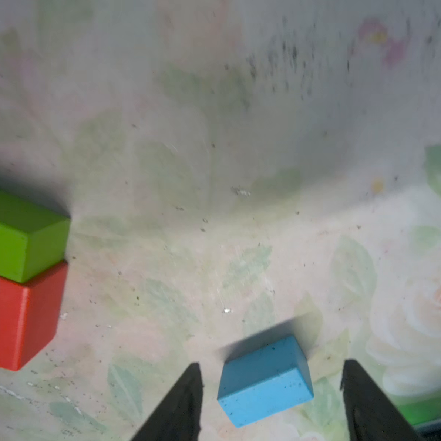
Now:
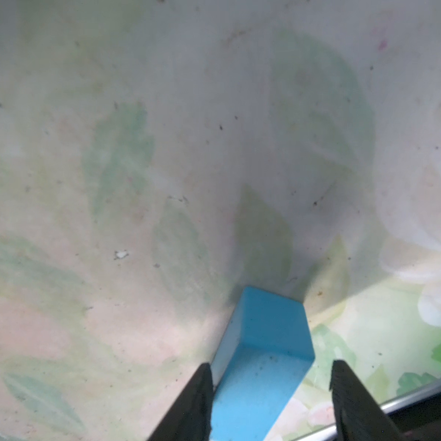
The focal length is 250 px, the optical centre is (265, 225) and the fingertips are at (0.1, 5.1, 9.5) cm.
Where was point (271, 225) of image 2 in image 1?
[313, 315]
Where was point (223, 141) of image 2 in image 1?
[303, 270]
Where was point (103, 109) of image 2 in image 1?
[252, 244]
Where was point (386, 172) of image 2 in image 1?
[377, 303]
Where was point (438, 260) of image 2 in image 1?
[397, 354]
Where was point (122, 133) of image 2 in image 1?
[256, 256]
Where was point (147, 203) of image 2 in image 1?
[253, 288]
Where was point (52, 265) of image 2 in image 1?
[185, 307]
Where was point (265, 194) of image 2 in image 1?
[315, 298]
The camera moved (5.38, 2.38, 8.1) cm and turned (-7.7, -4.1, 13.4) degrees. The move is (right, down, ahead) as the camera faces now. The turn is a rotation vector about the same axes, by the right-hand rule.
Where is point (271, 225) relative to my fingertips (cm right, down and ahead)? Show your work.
In image 1: (313, 315)
Lens distortion: small
Corrected for the turn = (313, 315) rotated by (7.7, 4.1, -13.4) degrees = (345, 265)
Shift in x = 345 − 271 = 74 px
Pixels from centre = 345 − 265 = 80 px
Depth = (focal length × move right − pixels from centre × move ahead) ÷ shift = (250 × 5.38 − 80 × 8.1) ÷ 74 = (1345 − 648) ÷ 74 = 697 ÷ 74 = 9.4 cm
Right of the camera = (x − centre x) × depth ÷ focal length = (271 − 265) × 9.4 ÷ 250 = 0.2 cm
Down from the camera = (y − centre y) × depth ÷ focal length = (225 − 225) × 9.4 ÷ 250 = 0.0 cm
Offset = (right, down, depth) − fingertips = (0.2, 0.0, 9.4) − (0.1, 5.1, 9.5) = (0.1, -5.1, -0.1) cm
Would the fingertips close on that exact spot? no
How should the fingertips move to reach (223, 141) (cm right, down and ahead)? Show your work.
In image 1: (303, 270)
Lens distortion: small
Corrected for the turn = (303, 270) rotated by (7.7, 4.1, -13.4) degrees = (326, 225)
Shift in x = 326 − 223 = 103 px
Pixels from centre = 326 − 265 = 61 px
Depth = (focal length × move right − pixels from centre × move ahead) ÷ shift = (250 × 5.38 − 61 × 8.1) ÷ 103 = (1345 − 494.1) ÷ 103 = 850.9 ÷ 103 = 8.3 cm
Right of the camera ≈ -1.4 cm
Down from the camera ≈ -2.6 cm
Offset = (right, down, depth) − fingertips = (-1.4, -2.6, 8.3) − (0.1, 5.1, 9.5) = (-1.5, -7.7, -1.2) cm
Would the fingertips close on that exact spot? no
